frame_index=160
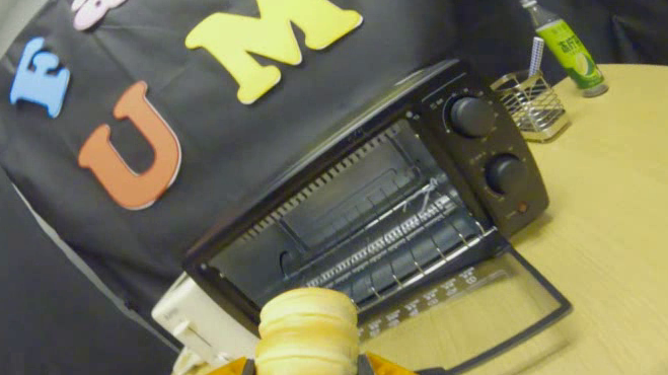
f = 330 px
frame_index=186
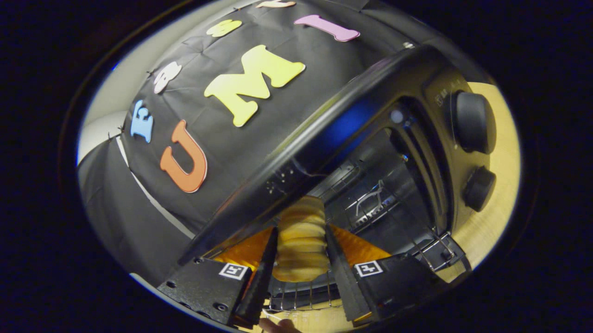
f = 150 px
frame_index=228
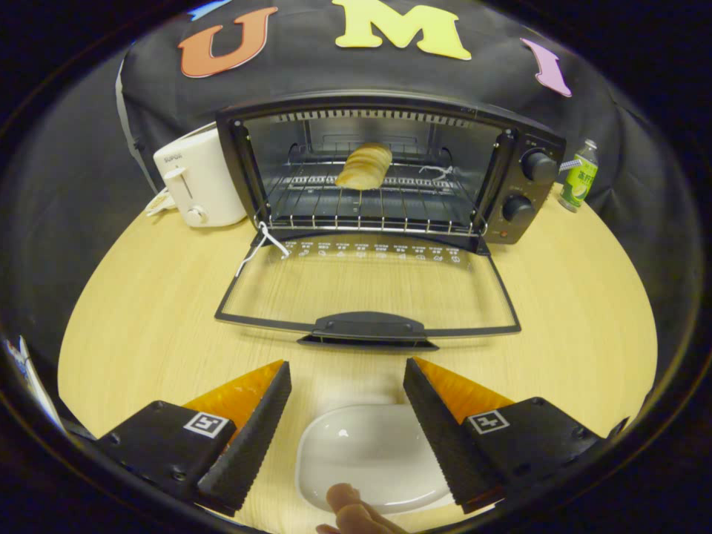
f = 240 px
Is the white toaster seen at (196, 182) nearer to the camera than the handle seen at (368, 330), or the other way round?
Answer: handle
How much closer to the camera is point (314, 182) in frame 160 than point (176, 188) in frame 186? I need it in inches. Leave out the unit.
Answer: 11.8
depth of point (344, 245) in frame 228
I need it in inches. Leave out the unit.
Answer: 11.2
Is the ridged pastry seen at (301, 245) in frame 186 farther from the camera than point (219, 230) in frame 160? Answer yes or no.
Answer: No
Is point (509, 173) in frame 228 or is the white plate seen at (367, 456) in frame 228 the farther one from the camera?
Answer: point (509, 173) in frame 228
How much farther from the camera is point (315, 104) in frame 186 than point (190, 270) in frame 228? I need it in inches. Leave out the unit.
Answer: 6.9
